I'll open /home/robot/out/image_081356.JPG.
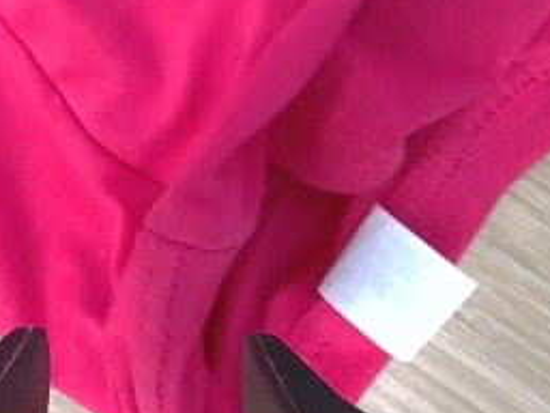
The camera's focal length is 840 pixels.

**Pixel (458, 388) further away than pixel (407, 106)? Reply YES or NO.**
YES

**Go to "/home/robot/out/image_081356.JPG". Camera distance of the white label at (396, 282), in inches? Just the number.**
7.8

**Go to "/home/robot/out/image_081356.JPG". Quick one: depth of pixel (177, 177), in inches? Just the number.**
7.6

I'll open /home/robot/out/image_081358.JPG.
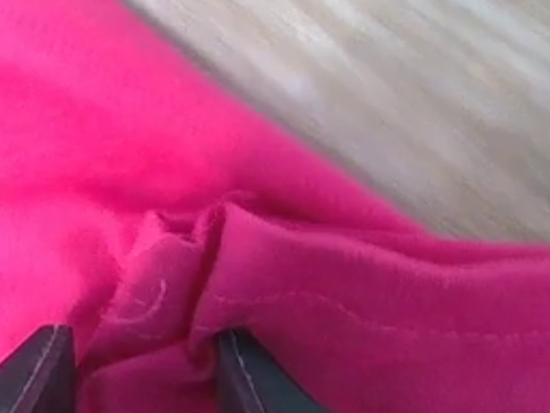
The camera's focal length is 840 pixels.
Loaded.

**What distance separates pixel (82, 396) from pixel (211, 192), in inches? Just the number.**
1.7

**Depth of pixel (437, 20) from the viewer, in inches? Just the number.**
5.9

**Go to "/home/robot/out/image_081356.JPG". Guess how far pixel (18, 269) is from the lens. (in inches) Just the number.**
8.9

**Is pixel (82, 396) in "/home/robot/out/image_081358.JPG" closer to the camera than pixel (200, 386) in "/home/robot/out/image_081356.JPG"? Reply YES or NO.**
YES

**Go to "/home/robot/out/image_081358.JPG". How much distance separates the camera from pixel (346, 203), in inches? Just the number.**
5.8

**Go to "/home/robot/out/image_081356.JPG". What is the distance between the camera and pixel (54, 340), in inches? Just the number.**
9.0

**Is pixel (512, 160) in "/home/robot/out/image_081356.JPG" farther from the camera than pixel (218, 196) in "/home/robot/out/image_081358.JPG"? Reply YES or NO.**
YES

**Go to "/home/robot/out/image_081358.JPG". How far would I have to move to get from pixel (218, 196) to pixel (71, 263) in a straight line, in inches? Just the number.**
1.2

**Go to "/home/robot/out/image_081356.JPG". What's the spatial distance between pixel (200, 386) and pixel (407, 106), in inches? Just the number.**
3.4

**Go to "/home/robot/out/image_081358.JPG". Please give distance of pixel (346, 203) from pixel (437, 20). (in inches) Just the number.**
1.4

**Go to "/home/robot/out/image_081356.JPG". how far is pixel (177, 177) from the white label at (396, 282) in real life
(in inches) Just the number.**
2.2

